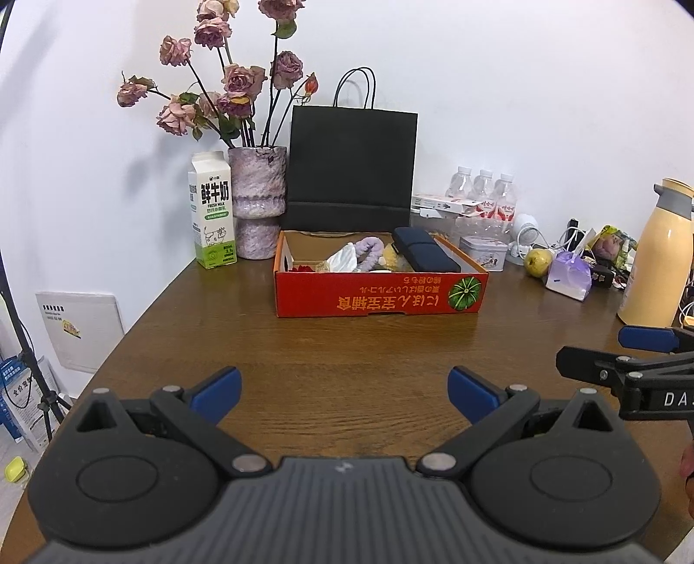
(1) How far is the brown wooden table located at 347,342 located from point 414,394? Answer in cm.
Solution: 12.0 cm
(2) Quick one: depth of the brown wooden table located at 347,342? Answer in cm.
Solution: 41.6 cm
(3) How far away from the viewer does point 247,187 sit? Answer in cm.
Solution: 60.1 cm
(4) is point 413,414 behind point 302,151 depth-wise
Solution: No
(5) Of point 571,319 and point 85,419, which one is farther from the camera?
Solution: Point 571,319
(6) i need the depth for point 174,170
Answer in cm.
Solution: 68.5 cm
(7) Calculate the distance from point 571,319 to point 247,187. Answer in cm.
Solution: 67.7 cm
